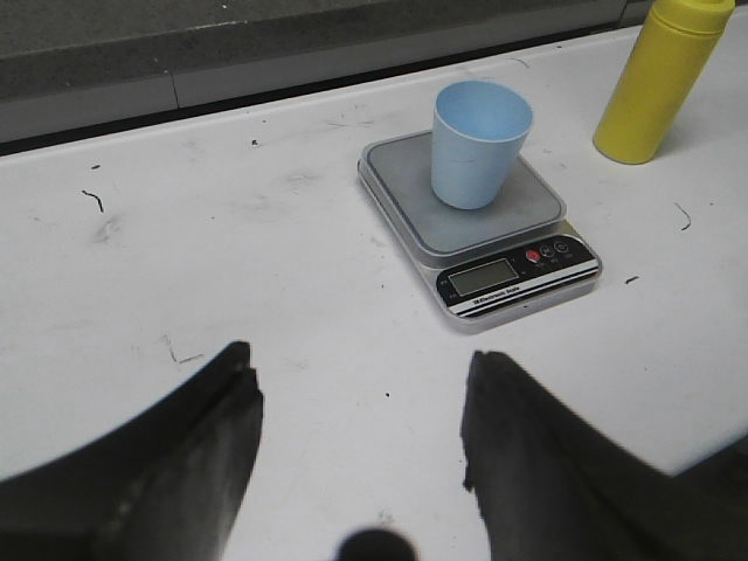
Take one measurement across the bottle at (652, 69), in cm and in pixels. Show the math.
Actual size: about 6.0 cm
Edges: (629, 57), (689, 88)
Apparent size = sqrt((689 - 629)^2 + (88 - 57)^2) = 68 px
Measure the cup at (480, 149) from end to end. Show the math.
Actual size: about 10.0 cm
Edges: (476, 208), (485, 82)
Apparent size = sqrt((485 - 476)^2 + (208 - 82)^2) = 126 px
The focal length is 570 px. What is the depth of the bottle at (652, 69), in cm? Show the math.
Depth = focal length * actual size / apparent size = 570 * 6.0 / 68 = 50.3 cm
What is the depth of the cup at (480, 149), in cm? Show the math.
Depth = focal length * actual size / apparent size = 570 * 10.0 / 126 = 45.2 cm
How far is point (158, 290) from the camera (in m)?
0.452
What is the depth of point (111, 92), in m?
0.545
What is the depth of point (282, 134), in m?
0.589
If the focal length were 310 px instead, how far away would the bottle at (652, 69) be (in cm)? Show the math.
Depth = focal length * actual size / apparent size = 310 * 6.0 / 68 = 27.4 cm
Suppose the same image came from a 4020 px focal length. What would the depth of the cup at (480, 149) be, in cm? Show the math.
Depth = focal length * actual size / apparent size = 4020 * 10.0 / 126 = 319.0 cm
